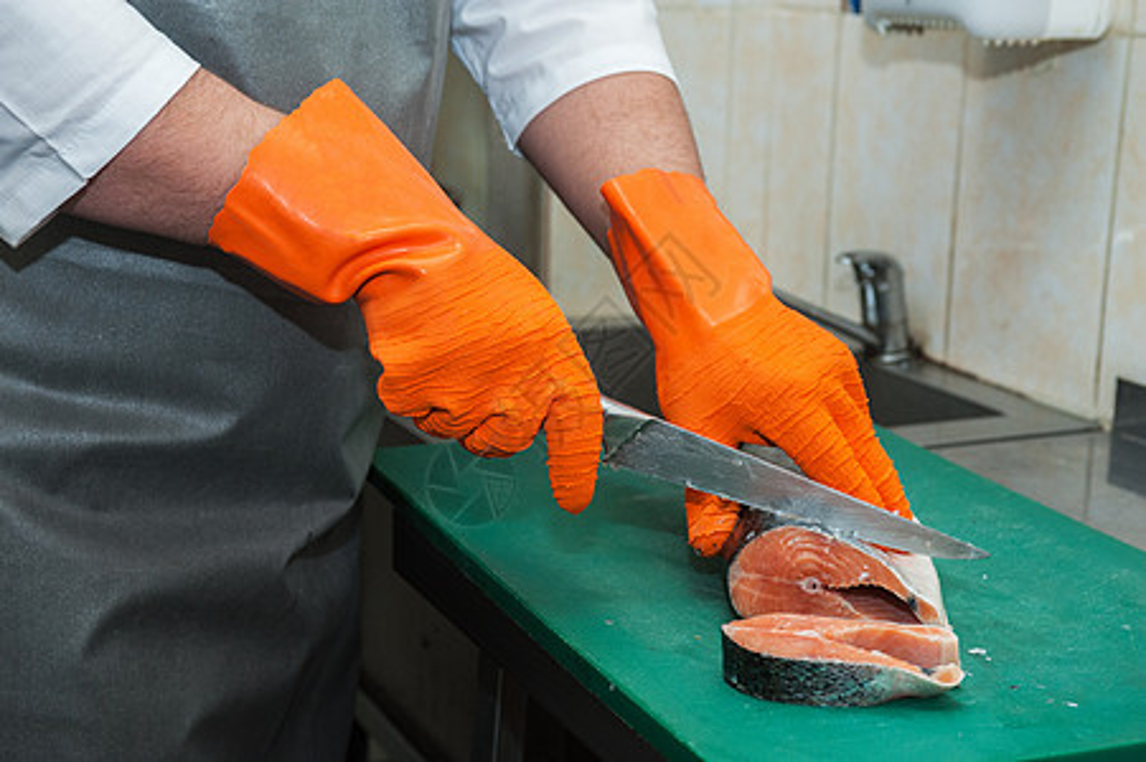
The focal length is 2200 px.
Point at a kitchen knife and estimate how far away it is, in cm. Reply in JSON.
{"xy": [761, 483], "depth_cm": 124.7}
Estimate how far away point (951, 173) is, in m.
1.779
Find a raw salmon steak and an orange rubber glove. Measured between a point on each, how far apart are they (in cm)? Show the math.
Raw salmon steak: at (834, 621), depth ~ 119.9 cm
Orange rubber glove: at (415, 285), depth ~ 117.5 cm
Gap in the image plane ~ 29.1 cm
Depth gap = 119.9 - 117.5 = 2.4 cm
Straight-line distance = sqrt(gap in the image plane**2 + depth gap**2) = sqrt(29.1**2 + 2.4**2) = 29.2 cm
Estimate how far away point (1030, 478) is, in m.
1.531
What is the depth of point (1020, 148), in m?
1.686
